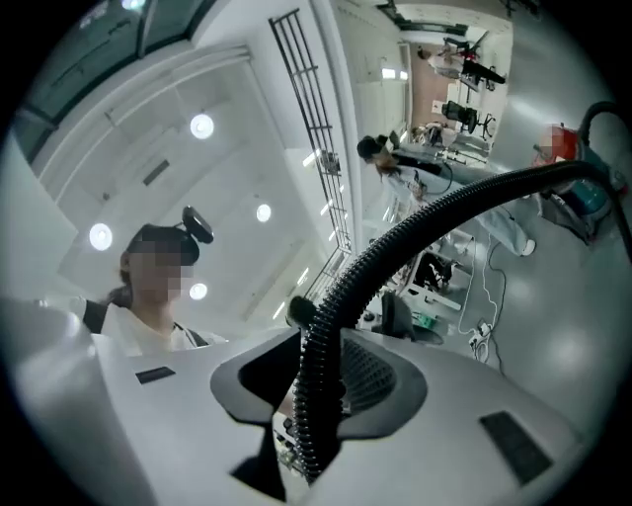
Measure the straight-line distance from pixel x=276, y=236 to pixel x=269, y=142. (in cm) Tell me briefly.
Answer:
About 350 cm.
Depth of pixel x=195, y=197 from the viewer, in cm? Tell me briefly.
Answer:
Close to 320 cm.
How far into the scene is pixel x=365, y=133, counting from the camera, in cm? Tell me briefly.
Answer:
About 255 cm.
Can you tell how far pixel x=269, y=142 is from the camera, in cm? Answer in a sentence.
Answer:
Pixel x=269, y=142 sits about 381 cm away.
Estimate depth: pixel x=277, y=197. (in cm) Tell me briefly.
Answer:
About 519 cm.
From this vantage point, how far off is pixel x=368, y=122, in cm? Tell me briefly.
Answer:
246 cm.
